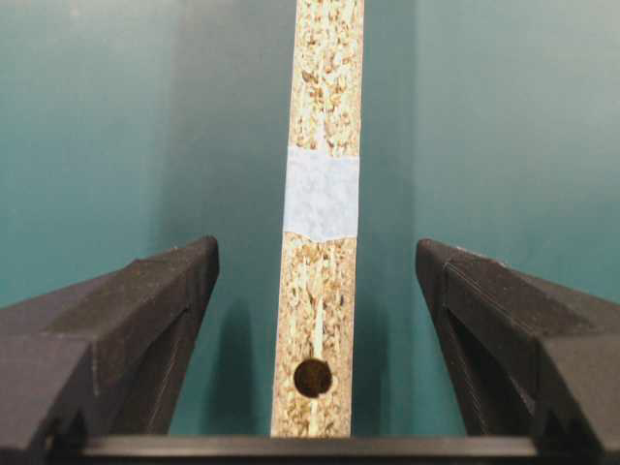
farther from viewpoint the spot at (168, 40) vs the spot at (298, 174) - The spot at (168, 40)
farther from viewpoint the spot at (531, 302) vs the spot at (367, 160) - The spot at (367, 160)
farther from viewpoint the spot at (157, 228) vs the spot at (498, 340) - The spot at (157, 228)
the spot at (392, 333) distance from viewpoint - 0.151 m
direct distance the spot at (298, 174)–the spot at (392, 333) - 0.056 m
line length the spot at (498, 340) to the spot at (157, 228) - 0.091 m
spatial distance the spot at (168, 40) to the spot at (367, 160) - 0.064 m
